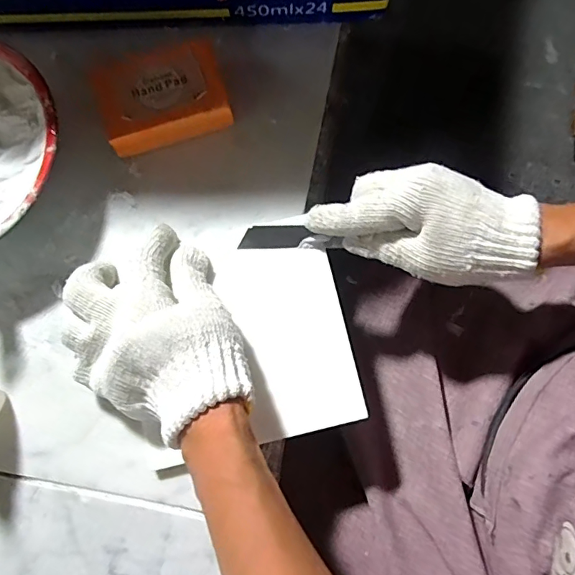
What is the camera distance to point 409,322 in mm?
426

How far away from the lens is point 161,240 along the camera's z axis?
32.0 cm

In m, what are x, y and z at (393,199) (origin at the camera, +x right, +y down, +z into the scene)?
(0.067, -0.056, 0.293)

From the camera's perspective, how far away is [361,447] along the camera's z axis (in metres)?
0.401

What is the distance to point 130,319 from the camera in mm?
276

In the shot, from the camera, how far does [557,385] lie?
315 mm

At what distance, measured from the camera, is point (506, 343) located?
1.271ft

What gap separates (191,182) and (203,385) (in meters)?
0.170

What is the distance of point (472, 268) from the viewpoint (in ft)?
0.951

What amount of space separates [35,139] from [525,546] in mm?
420

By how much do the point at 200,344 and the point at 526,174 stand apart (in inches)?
47.26

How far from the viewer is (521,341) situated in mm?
383

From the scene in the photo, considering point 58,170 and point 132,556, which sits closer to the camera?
point 132,556

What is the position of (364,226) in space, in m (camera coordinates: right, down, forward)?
(0.051, -0.041, 0.307)

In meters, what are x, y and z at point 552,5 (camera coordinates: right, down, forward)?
(0.728, -0.774, 1.271)

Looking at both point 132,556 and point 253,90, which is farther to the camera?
point 253,90

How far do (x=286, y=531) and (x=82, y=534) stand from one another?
0.163 metres

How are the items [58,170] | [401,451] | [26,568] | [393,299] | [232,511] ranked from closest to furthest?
[232,511] < [26,568] < [58,170] < [401,451] < [393,299]

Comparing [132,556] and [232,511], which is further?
[132,556]

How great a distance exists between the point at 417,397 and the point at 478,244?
0.158 meters

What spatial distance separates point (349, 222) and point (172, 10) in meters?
0.221

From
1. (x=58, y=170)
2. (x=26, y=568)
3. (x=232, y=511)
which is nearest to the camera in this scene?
(x=232, y=511)

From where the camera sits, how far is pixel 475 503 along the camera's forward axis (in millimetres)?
356
